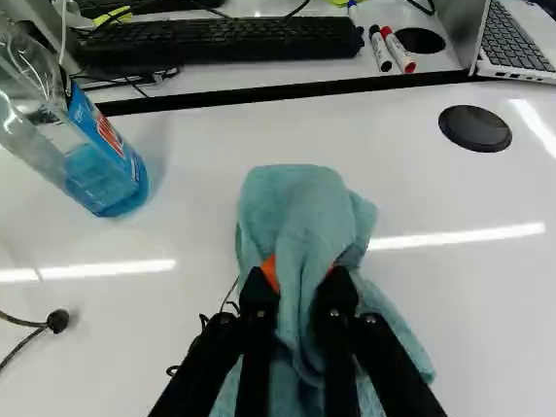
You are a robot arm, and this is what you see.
Q1. From where this photo was taken, how far away is pixel (x=256, y=60)? [inches] Format: JSON
A1. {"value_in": 15.6}

Q2. Distance from pixel (x=107, y=259) to pixel (x=83, y=70)? [inches] Format: JSON
A2. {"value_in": 13.1}

Q3. Where along the depth axis is pixel (x=169, y=321), counting from the camera? [inches] Format: JSON
A3. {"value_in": 7.8}

Q4. Is the distance from the camera to pixel (x=107, y=259) smaller than the distance from the camera to pixel (x=83, y=70)? Format: JSON
A4. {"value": true}

Q5. Can you see whether pixel (x=536, y=271) or pixel (x=224, y=13) is farther from the camera? Format: JSON
A5. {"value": "pixel (x=224, y=13)"}

Q6. What's the z-distance of pixel (x=469, y=164) from the camera? [inches] Format: JSON
A6. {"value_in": 10.2}

Q7. I'm wondering how far pixel (x=256, y=60) is from pixel (x=169, y=321). [inches] Format: JSON
A7. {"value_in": 15.6}

